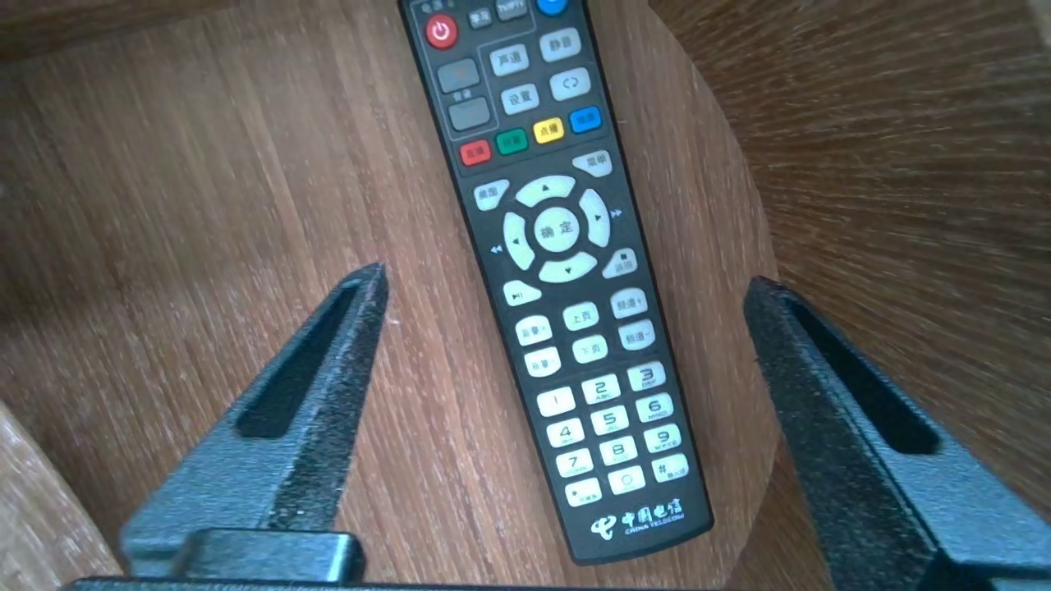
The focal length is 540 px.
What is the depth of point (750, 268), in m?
0.180
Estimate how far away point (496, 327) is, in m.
0.182
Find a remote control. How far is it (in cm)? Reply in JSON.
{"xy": [505, 52], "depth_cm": 14.7}
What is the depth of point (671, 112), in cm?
16.8
